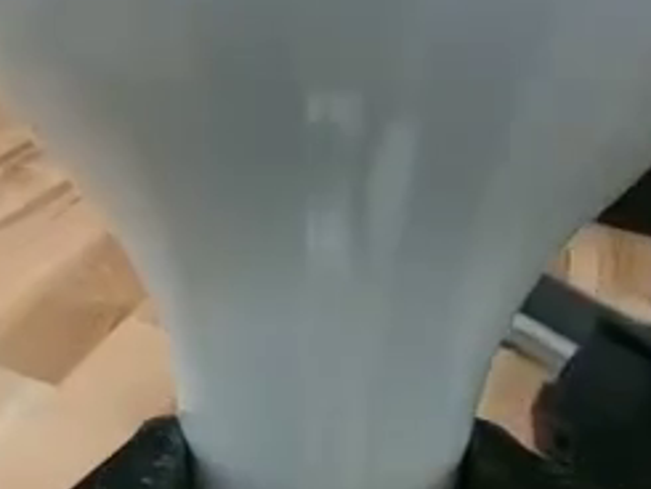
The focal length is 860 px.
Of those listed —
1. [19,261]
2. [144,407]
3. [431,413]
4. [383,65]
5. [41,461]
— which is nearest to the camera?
[383,65]

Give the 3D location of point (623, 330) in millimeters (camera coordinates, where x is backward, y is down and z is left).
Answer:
(-167, 16, -55)

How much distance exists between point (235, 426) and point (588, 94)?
0.142 feet

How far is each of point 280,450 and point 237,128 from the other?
34 millimetres

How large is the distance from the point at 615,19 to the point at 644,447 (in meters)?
0.11

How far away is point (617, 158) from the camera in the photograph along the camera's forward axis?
0.07 metres

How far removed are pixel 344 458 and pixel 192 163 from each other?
3.3 centimetres

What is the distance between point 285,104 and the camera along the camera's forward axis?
0.204 ft

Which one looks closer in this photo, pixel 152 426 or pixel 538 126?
pixel 538 126

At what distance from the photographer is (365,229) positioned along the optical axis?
0.226 ft

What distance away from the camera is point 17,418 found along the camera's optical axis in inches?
10.30

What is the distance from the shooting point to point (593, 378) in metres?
0.16

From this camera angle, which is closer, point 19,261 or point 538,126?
point 538,126

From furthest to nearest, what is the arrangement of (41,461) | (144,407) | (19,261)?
(19,261)
(144,407)
(41,461)

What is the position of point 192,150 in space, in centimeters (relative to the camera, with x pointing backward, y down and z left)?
(-6.6, -0.7, 1.0)

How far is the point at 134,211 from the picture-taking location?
73mm

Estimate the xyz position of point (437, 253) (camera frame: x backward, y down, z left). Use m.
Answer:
(-0.071, 0.001, -0.009)

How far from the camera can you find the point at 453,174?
6.7 cm

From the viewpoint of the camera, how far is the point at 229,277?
2.88 inches

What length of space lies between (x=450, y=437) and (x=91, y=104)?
4.7 cm

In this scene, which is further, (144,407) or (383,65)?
(144,407)

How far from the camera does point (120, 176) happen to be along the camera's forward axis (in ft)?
0.23
